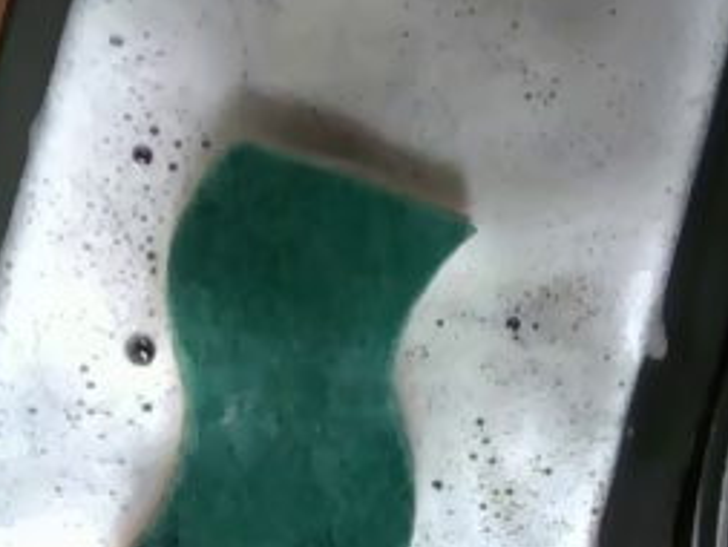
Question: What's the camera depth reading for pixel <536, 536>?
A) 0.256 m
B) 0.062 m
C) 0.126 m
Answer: A

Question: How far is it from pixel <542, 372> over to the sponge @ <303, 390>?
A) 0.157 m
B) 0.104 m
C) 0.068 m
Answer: C

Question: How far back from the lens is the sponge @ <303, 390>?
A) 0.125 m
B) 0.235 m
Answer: B

